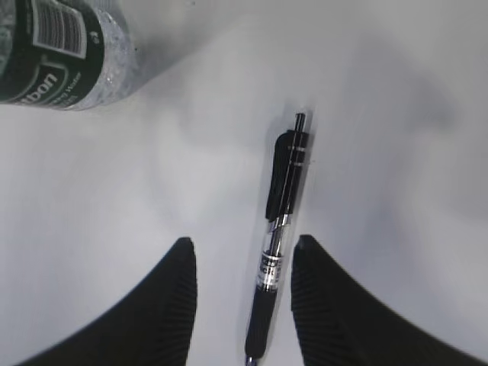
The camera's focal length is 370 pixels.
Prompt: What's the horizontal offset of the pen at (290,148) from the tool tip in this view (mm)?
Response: Measured sideways from the fingers, the position of the pen at (290,148) is 26 millimeters right.

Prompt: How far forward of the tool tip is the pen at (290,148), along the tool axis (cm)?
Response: The axial distance from the jaws to the pen at (290,148) is 7.4 centimeters.

